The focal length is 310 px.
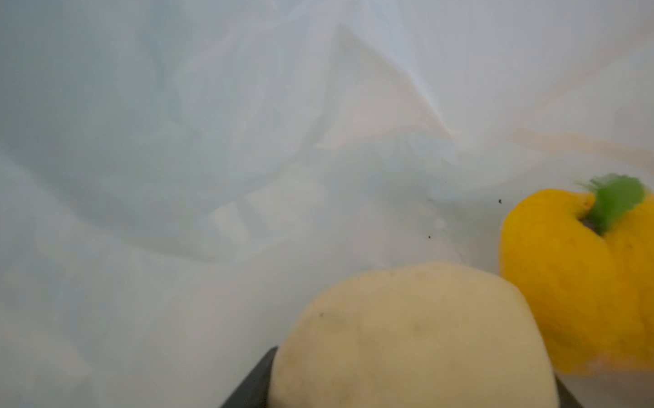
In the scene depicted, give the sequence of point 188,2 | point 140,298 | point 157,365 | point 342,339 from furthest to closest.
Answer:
point 188,2 > point 140,298 > point 157,365 > point 342,339

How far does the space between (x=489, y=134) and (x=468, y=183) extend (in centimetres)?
4.5

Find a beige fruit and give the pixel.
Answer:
(407, 338)

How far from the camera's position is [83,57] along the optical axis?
12.49 inches

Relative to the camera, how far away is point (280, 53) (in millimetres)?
308

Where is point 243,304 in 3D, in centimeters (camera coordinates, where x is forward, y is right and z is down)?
(17.9, -4.2, 5.0)

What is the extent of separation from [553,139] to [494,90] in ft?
0.223

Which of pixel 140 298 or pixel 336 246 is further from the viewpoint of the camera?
pixel 140 298

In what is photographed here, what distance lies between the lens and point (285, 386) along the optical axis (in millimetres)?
73

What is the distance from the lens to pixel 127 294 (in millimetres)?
208

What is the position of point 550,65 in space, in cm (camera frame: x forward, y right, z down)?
(21.7, 18.6, -10.9)

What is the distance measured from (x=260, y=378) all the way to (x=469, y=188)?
14.8 cm

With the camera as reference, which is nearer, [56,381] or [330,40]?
[56,381]

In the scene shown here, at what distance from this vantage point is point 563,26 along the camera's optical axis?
9.38 inches

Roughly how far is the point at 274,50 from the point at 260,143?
0.103 meters

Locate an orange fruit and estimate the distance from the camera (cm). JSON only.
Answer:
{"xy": [602, 284], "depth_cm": 7.9}

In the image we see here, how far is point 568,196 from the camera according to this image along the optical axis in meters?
0.102

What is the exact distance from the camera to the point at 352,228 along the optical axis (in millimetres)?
184

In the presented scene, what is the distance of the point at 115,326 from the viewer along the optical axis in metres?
0.197
